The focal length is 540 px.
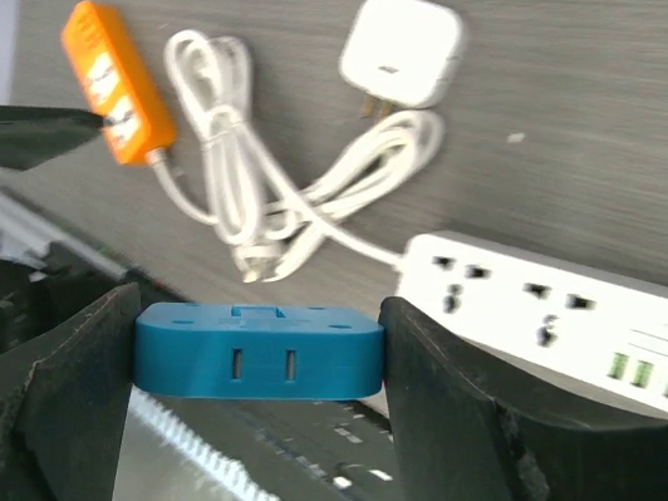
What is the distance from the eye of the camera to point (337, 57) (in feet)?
1.19

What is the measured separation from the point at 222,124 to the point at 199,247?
125 millimetres

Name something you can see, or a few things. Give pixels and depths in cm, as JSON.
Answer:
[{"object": "plug", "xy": [258, 349], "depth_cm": 12.8}]

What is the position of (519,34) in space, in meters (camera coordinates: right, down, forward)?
(0.098, -0.116, 0.302)

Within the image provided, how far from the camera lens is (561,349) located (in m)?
0.28

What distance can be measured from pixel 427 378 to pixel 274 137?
31.5 cm

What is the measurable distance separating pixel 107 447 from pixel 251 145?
0.27 meters

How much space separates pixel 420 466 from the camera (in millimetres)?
111

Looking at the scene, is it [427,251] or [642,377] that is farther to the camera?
[427,251]

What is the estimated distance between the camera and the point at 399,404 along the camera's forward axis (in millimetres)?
128

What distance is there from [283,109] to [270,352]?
29.3cm

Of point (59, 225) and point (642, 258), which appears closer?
point (642, 258)

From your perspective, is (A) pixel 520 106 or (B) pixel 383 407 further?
(B) pixel 383 407

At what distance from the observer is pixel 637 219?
28.1cm

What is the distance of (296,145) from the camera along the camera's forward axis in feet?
1.27

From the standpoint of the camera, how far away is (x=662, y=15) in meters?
0.27

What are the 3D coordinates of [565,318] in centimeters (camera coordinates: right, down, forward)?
(11.0, 3.2, 27.4)

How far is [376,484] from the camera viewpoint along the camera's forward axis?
373mm
